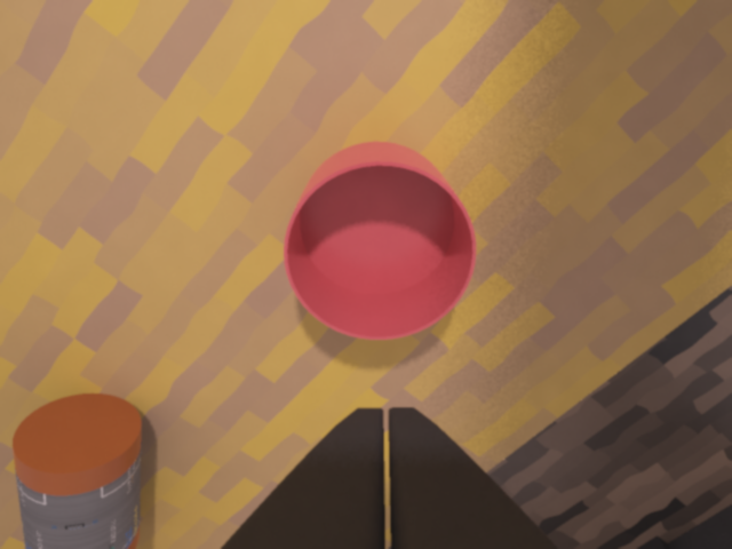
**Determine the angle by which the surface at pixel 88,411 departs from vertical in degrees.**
0

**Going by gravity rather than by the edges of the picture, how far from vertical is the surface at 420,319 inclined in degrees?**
1

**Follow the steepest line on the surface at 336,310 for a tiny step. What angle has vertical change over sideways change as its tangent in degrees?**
89

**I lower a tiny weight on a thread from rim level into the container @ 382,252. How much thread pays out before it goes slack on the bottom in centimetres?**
4.0

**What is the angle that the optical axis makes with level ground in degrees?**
65

